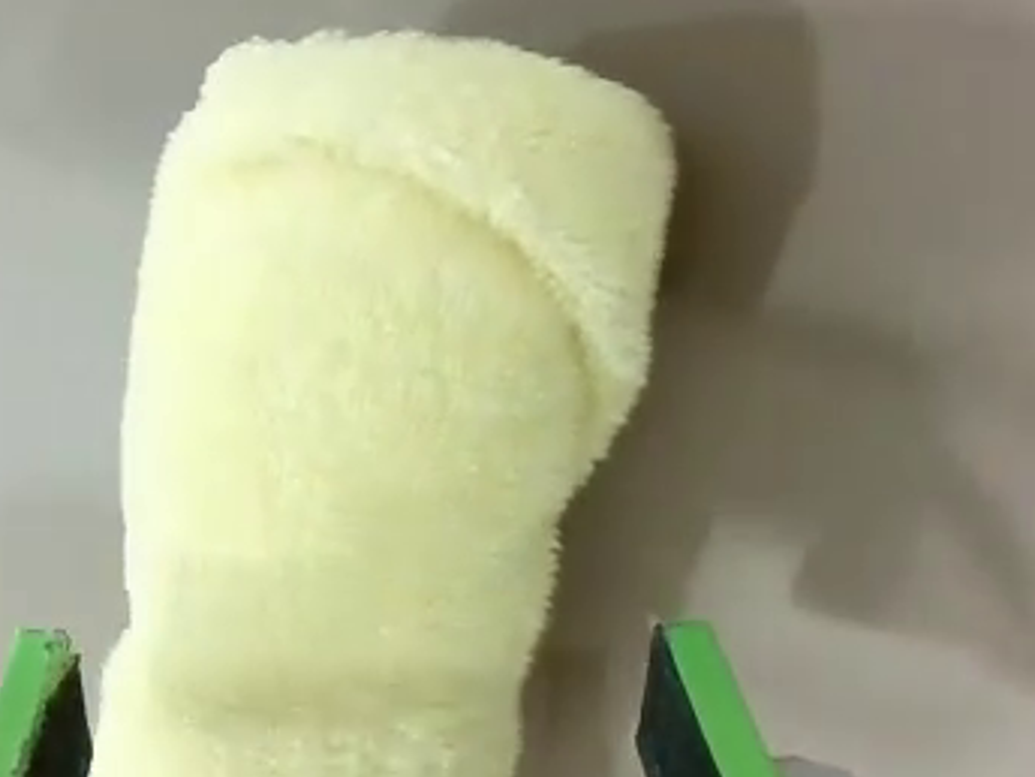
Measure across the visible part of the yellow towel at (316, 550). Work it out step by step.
True span ~ 6.7 cm
Edge pixels: (124, 524), (553, 583)
Span in pixels = sqrt((553 - 124)**2 + (583 - 524)**2) = 433 px
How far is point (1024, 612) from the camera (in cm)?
14.8
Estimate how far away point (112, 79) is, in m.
0.265
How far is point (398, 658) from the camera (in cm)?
15.4
